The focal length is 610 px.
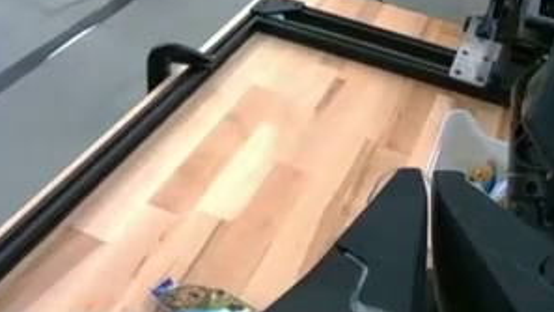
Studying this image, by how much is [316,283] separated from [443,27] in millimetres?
885

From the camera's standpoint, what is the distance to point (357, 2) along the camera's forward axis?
93.1 centimetres

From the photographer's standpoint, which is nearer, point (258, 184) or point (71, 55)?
point (258, 184)

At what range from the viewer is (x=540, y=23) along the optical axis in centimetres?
26.6

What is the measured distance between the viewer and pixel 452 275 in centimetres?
8.6

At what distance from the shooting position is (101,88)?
2.115 metres

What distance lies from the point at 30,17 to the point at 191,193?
2.050 metres

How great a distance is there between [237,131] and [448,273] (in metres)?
0.618

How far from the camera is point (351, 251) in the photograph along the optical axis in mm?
74

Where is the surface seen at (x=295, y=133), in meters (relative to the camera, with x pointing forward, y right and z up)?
(0.702, 0.023, 0.026)

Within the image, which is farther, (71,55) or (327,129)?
(71,55)

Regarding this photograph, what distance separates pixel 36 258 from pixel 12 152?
1.431 metres

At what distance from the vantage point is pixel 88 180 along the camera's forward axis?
625 millimetres

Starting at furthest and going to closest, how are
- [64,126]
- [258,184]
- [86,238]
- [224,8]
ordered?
1. [224,8]
2. [64,126]
3. [258,184]
4. [86,238]

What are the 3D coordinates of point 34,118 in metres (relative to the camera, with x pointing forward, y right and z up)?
(1.992, -0.735, 0.122)

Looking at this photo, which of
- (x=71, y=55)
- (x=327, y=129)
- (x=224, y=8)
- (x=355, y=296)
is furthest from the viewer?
(x=224, y=8)

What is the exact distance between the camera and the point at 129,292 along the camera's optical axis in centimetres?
54.6

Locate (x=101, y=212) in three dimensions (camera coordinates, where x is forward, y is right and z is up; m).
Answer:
(0.608, -0.161, -0.050)

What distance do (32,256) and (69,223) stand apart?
0.142 feet

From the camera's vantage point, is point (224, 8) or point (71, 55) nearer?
point (71, 55)

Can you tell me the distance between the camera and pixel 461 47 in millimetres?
816

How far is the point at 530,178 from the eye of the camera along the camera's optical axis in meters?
0.281

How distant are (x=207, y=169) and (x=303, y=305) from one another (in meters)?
0.597
